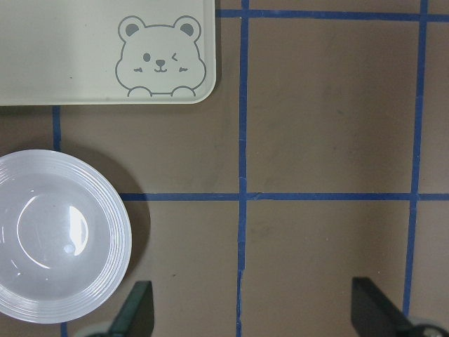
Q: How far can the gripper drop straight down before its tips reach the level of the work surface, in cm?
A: 28.1 centimeters
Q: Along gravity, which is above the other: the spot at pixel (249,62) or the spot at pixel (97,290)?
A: the spot at pixel (97,290)
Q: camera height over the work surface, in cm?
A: 43.4 centimeters
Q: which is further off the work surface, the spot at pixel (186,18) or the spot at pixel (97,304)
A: the spot at pixel (97,304)
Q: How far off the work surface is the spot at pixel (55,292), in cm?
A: 1.9 centimeters
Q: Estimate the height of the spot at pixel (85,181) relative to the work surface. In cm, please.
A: 2.9 centimeters
